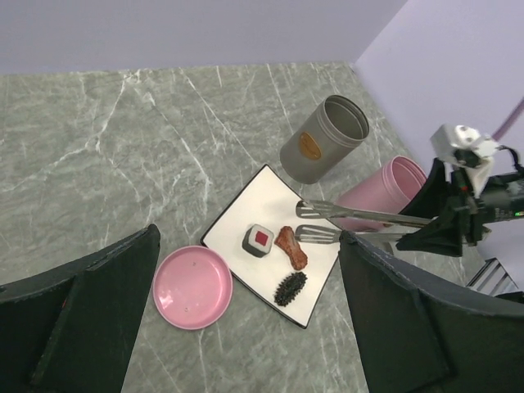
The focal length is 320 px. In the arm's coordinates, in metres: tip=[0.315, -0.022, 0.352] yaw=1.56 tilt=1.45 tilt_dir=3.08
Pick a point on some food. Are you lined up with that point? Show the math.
Food: pixel (290, 246)
Going straight down, the gripper lands at: (147, 336)
Gap right in the picture ~ 0.209 m
Gap up in the picture ~ 0.161 m
Picture right, in the arm's axes = (cos(yaw), sin(yaw)) = (cos(1.56), sin(1.56)) = (0.011, 1.000)
Picture up, in the arm's axes = (-sin(yaw), cos(yaw)) = (-1.000, 0.011)
Move = gap right * picture right + gap up * picture up = 0.209 * (0.011, 1.000) + 0.161 * (-1.000, 0.011) = (-0.159, 0.211) m
Goal = tip + move = (0.315, -0.022) + (-0.159, 0.211) = (0.156, 0.189) m
Distance to move = sqrt((-0.159)**2 + 0.211**2) = 0.264 m
Lined up (within 0.02 m)? 0.264 >= 0.02, so no
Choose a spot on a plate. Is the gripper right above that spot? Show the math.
Plate: pixel (255, 204)
Going straight down, the gripper lands at: (147, 336)
Gap right in the picture ~ 0.141 m
Gap up in the picture ~ 0.230 m
Picture right, in the arm's axes = (cos(yaw), sin(yaw)) = (cos(1.56), sin(1.56)) = (0.011, 1.000)
Picture up, in the arm's axes = (-sin(yaw), cos(yaw)) = (-1.000, 0.011)
Move = gap right * picture right + gap up * picture up = 0.141 * (0.011, 1.000) + 0.230 * (-1.000, 0.011) = (-0.228, 0.144) m
Goal = tip + move = (0.315, -0.022) + (-0.228, 0.144) = (0.087, 0.122) m
Distance to move = sqrt((-0.228)**2 + 0.144**2) = 0.270 m
Lined up (within 0.02 m)? 0.270 >= 0.02, so no
